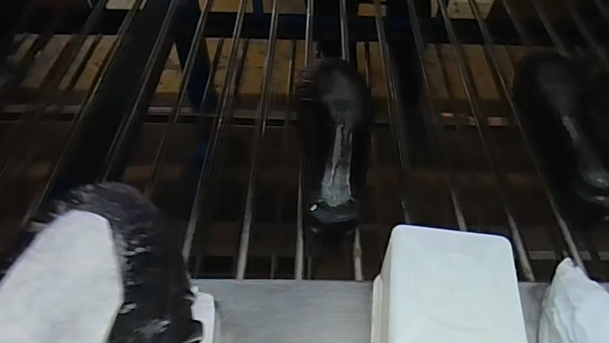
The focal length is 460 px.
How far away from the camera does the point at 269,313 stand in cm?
44.2

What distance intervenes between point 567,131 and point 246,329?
458 mm

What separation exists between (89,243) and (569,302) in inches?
15.11

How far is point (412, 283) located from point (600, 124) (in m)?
0.530

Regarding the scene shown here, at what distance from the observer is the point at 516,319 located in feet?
1.036

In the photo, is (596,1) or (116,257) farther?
(596,1)

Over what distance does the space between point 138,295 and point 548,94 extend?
1.939 ft

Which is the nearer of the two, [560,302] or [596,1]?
[560,302]

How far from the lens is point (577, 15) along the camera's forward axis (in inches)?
35.44

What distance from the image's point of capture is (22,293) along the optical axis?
0.204m

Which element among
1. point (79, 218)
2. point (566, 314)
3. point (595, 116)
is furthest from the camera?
point (595, 116)

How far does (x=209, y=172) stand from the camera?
3.168 ft

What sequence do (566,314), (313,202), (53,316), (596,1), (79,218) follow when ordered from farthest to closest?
1. (596,1)
2. (313,202)
3. (566,314)
4. (79,218)
5. (53,316)

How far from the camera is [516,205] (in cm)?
86.0

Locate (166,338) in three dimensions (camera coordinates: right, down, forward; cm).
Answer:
(-5.5, 6.7, 18.7)

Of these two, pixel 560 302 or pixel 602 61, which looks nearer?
pixel 560 302

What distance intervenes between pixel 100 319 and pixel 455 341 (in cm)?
22.5

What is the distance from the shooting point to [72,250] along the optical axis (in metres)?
0.218

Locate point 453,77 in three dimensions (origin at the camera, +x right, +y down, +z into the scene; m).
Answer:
(0.367, -0.231, 1.126)

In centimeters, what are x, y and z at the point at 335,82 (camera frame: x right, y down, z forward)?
(4.2, -11.9, 62.0)

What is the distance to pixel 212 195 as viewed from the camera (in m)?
0.957

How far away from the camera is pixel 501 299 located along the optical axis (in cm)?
32.4

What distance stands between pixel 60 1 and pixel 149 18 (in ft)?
0.616
